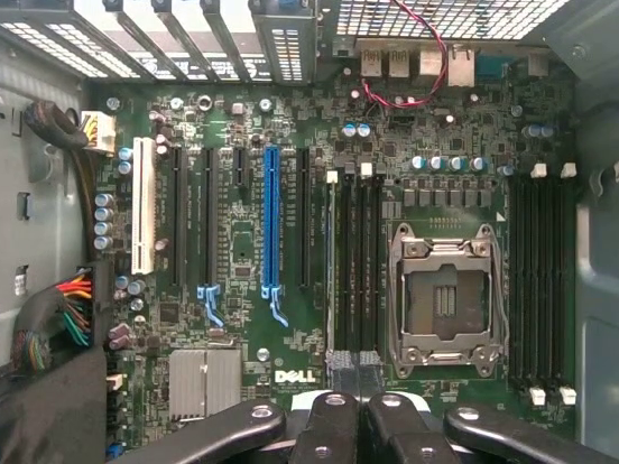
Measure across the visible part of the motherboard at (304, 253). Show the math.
Physical span ≈ 31.3 cm
Edges: (112, 259), (573, 247)
Span in pixels = sqrt((573 - 112)^2 + (259 - 247)^2) = 461 px
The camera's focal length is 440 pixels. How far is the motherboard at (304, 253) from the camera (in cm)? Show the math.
Depth = focal length * physical span / span in pixels = 440 * 31.3 / 461 = 29.9 cm
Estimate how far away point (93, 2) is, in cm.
18.8
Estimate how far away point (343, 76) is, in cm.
29.9
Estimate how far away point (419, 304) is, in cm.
29.6
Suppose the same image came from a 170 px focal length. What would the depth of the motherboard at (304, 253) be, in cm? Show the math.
Depth = focal length * physical span / span in pixels = 170 * 31.3 / 461 = 11.5 cm
